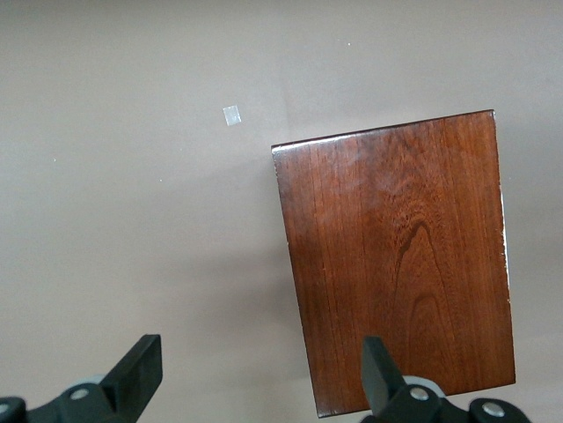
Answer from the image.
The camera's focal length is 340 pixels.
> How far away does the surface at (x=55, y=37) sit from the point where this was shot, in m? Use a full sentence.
The range from the camera to the surface at (x=55, y=37) is 0.555 meters.
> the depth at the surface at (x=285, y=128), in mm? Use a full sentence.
The surface at (x=285, y=128) has a depth from the camera of 583 millimeters.
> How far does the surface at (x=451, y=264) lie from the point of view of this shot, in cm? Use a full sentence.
The surface at (x=451, y=264) has a depth from the camera of 40.4 centimeters.
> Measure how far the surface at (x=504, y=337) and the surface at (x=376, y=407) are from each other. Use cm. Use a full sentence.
Taking depth into account, the surface at (x=504, y=337) and the surface at (x=376, y=407) are 38.5 centimeters apart.
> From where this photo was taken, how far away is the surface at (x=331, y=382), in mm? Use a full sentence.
The surface at (x=331, y=382) is at a depth of 420 millimeters.
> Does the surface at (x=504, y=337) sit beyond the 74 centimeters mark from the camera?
no
